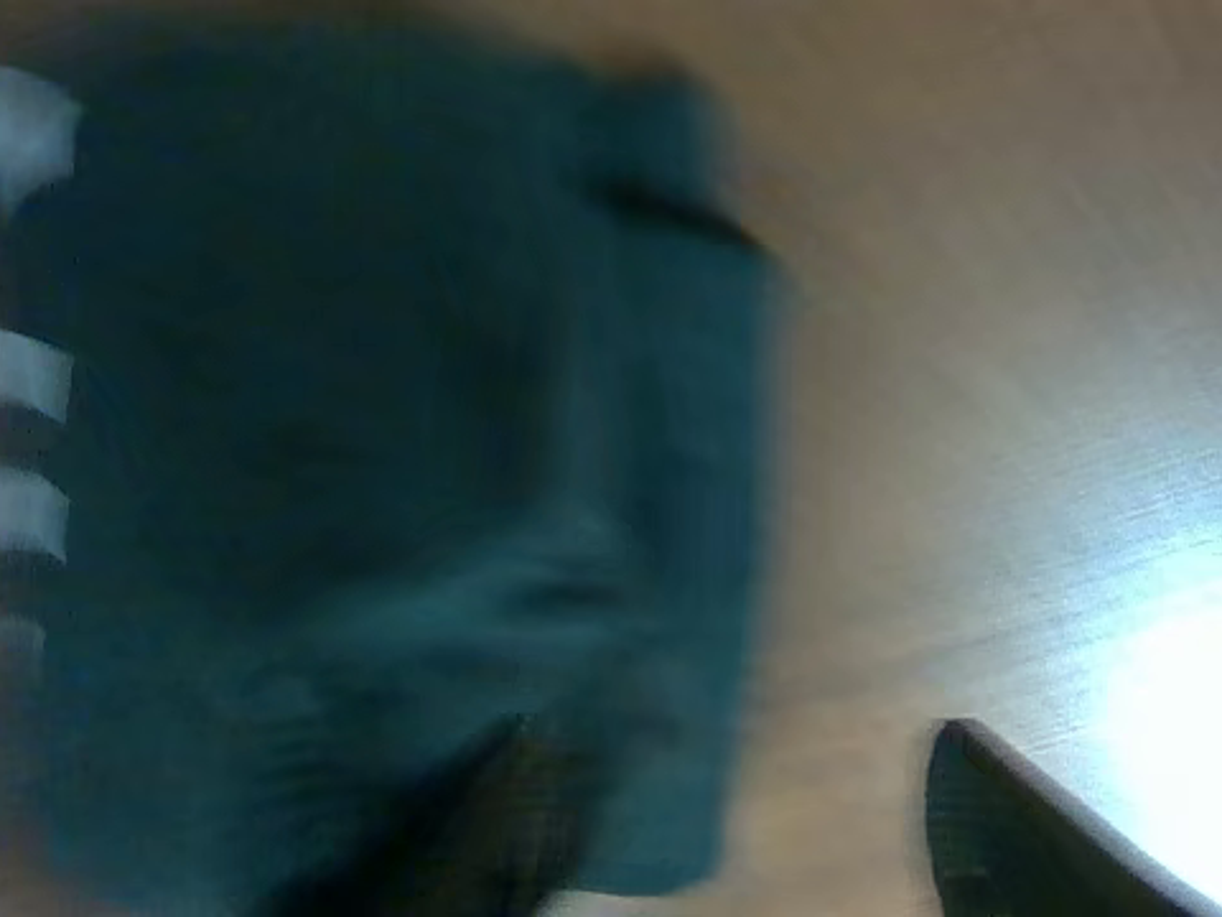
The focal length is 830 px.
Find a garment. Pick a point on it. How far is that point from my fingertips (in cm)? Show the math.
Where the fingertips would meet: at (731, 759), depth ≈ 9.5 cm
Garment: at (388, 276), depth ≈ 20.8 cm
Ahead = object depth − fingertip depth = 20.8 − 9.5 = 11.3 cm
Right of the fingertips ≈ -8.7 cm
Down from the fingertips ≈ -8.0 cm
Straight-line distance = √(ahead² + right² + down²) = √(11.3² + (-8.7)² + (-8.0)²) = 16.4 cm
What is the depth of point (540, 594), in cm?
22.7
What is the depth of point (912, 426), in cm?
22.1
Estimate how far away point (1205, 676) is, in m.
0.239
